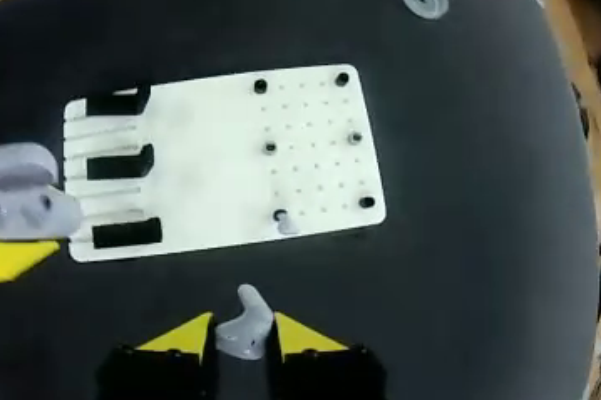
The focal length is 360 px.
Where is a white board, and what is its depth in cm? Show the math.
Position in the image: (216, 186)
Endpoints: (208, 79), (230, 247)
Span in the image = √((230 - 208)² + (247 - 79)²) = 169 px
True span ≈ 15.8 cm
Distance = focal length × true span / span in the image = 360 × 15.8 / 169 = 33.7 cm
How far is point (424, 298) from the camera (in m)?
0.308
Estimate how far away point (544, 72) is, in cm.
35.0
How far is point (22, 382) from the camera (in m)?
0.284
